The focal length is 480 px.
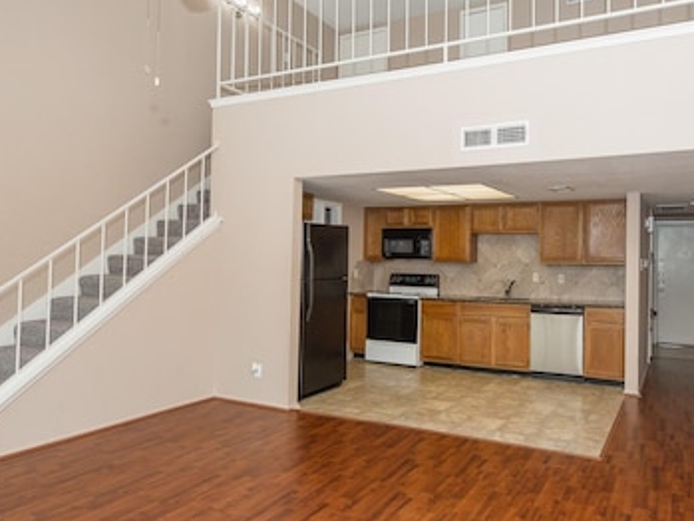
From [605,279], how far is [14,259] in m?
5.98

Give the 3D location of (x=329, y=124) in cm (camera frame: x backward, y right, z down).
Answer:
(-432, -10, -119)

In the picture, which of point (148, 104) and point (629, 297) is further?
point (148, 104)

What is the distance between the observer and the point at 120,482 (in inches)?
133

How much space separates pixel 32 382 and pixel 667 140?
15.0 ft

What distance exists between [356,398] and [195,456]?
5.50ft

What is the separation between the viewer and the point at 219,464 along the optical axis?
356cm

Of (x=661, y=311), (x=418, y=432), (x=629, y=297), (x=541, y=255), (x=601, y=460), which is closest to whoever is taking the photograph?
(x=601, y=460)

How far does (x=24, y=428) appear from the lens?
394 cm

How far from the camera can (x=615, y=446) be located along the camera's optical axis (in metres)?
3.33

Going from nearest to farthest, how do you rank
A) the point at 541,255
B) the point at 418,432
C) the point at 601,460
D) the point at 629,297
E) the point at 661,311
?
the point at 601,460, the point at 418,432, the point at 629,297, the point at 541,255, the point at 661,311

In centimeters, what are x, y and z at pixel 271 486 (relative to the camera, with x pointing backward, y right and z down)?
(-316, -41, 138)

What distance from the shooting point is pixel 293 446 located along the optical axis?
3.79 metres

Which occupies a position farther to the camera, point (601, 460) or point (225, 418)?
point (225, 418)

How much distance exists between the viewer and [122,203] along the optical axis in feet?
17.9

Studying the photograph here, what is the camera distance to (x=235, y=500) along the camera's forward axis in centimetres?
302

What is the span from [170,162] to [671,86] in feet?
16.5

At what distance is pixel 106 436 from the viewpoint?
4.18 meters

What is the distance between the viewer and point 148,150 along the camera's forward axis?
5.64 meters

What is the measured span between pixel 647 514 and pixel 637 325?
8.99 feet

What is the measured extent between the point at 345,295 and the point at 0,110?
330 cm

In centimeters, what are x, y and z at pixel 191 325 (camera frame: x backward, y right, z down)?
(-497, -136, 60)

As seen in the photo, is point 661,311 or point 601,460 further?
point 661,311
